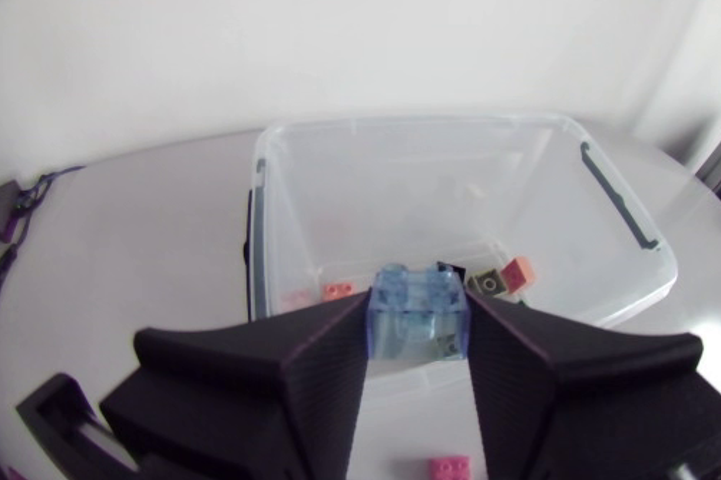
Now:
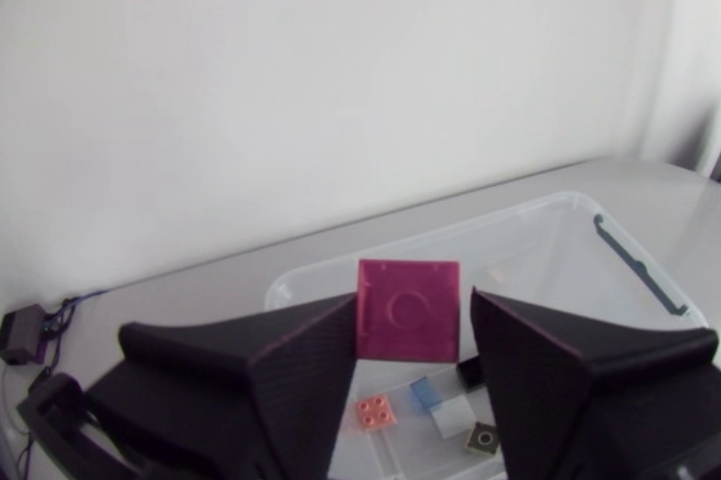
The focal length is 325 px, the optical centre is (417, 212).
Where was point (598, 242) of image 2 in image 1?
[581, 167]
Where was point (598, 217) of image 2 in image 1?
[585, 144]
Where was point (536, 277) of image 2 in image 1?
[515, 193]
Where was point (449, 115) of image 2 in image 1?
[459, 39]
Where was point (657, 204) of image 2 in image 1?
[639, 178]
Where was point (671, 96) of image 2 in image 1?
[675, 90]
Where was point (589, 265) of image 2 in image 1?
[569, 189]
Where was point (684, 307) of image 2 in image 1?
[655, 241]
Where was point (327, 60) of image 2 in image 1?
out of view
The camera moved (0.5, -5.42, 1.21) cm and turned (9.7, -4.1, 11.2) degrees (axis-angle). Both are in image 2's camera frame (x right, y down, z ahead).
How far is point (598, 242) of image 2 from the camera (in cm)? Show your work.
In image 1: (581, 167)
Lens distortion: too large to triangulate
Depth ≈ 26.2 cm
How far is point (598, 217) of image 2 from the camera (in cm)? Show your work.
In image 1: (585, 144)
Lens distortion: too large to triangulate
Depth ≈ 26.0 cm
